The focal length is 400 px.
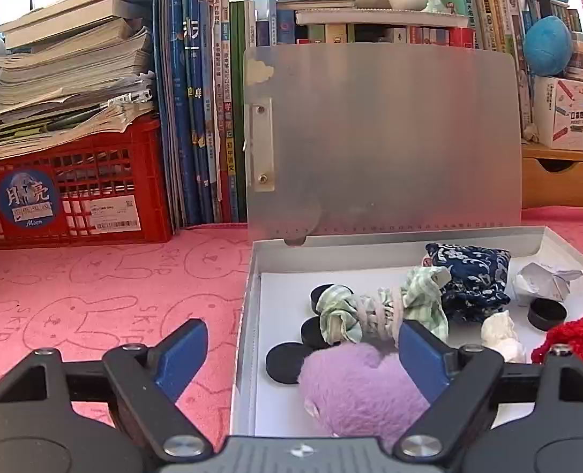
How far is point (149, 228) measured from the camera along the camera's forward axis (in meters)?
0.436

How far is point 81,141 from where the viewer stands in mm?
391

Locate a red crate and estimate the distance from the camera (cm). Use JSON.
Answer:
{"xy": [53, 197], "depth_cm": 42.3}

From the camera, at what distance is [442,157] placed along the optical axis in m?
0.417

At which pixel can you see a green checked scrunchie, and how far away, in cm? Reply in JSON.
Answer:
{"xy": [380, 310], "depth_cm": 25.0}

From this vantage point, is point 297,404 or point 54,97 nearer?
point 297,404

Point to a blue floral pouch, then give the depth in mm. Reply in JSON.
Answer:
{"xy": [471, 272], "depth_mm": 287}

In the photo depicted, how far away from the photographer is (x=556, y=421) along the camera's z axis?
57 millimetres

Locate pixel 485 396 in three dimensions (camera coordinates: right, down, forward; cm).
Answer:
(4.1, 3.4, 7.4)

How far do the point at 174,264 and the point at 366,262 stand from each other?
19.0 cm

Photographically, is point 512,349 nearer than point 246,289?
Yes

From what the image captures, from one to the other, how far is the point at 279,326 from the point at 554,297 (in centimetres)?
22.2

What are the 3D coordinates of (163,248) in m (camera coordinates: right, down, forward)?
(-0.141, 0.013, 0.428)

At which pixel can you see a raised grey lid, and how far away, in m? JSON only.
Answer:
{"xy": [385, 144], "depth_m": 0.418}

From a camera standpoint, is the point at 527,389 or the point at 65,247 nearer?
the point at 527,389

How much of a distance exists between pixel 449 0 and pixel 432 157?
0.725ft

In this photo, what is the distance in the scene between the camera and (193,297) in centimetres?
33.8

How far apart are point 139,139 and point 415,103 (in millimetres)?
300

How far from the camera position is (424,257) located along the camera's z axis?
342 mm

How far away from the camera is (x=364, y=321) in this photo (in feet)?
0.818

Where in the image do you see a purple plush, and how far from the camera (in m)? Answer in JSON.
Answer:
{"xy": [358, 393], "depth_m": 0.189}

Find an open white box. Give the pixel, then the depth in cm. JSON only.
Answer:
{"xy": [246, 326], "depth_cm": 26.0}

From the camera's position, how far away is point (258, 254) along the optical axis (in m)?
0.355
